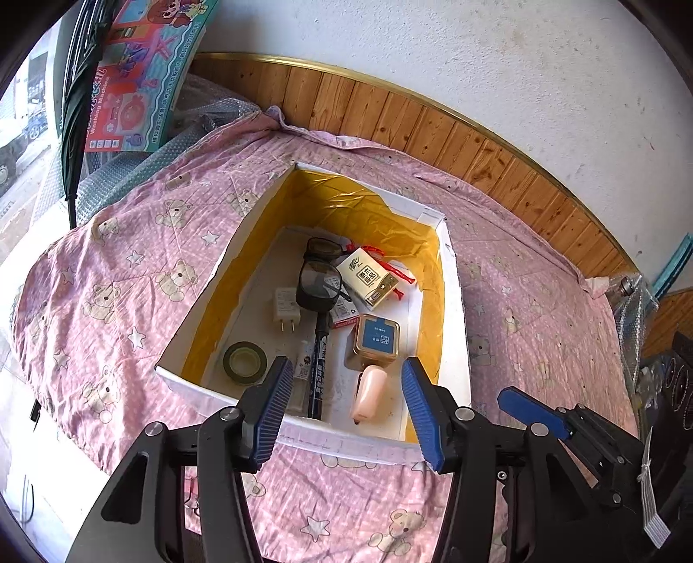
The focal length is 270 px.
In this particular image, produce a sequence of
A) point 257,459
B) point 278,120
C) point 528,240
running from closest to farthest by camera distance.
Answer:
1. point 257,459
2. point 278,120
3. point 528,240

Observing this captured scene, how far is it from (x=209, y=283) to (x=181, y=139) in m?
0.522

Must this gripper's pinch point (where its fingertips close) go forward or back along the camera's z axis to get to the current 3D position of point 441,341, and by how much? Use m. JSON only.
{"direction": "forward", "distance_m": 0.124}

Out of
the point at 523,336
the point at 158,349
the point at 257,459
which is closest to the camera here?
the point at 257,459

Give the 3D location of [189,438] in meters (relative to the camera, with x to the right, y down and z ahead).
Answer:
(-0.051, 0.047, 0.066)

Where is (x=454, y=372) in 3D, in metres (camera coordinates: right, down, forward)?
(0.094, 0.069, 0.210)

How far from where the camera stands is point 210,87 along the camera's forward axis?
0.475m

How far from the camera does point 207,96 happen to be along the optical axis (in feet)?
1.517

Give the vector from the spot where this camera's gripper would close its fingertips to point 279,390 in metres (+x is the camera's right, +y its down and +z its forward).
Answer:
(-0.026, 0.003, -0.033)

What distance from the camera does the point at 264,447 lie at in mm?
72

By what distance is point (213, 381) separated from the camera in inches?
9.53

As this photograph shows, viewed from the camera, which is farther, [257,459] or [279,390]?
[279,390]

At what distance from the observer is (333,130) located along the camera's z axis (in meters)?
0.633

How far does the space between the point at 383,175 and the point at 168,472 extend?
26.27 inches

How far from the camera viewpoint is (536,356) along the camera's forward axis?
0.403 meters

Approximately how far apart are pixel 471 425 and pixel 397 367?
0.252 meters

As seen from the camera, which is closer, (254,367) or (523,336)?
(254,367)

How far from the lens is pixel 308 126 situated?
63.6cm

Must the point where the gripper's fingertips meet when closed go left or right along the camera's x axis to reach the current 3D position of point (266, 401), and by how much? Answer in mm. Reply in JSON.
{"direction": "left", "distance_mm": 28}

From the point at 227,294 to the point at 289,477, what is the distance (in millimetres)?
190

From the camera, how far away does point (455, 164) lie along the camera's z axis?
61.8 cm

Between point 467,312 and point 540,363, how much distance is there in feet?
0.632

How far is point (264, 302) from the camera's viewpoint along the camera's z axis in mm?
319

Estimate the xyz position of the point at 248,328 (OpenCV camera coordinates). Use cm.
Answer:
(-11.3, 4.0, 29.2)

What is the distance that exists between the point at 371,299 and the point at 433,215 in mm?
144

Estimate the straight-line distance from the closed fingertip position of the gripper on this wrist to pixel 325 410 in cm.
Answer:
16.0

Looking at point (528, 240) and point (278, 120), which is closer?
point (278, 120)
